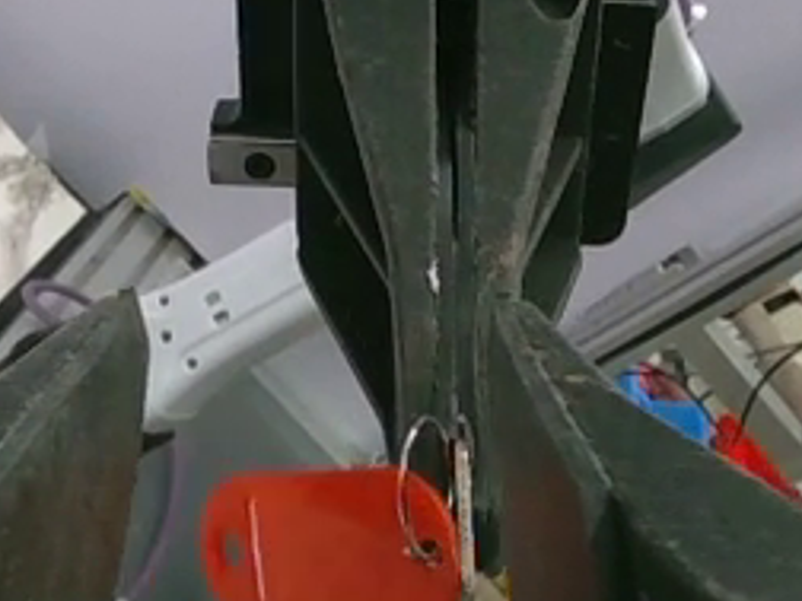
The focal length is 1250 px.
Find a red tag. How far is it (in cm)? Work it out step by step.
Pixel: (307, 548)
Opposite edges: (205, 553), (456, 553)
Span in the image = 456 - 205 = 251 px
Actual span ≈ 3.3 cm
Distance from the camera = focal length * actual span / span in the image = 1250 * 3.3 / 251 = 16.4 cm
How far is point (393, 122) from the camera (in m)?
0.18
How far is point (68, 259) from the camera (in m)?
0.87
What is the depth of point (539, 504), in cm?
11.0
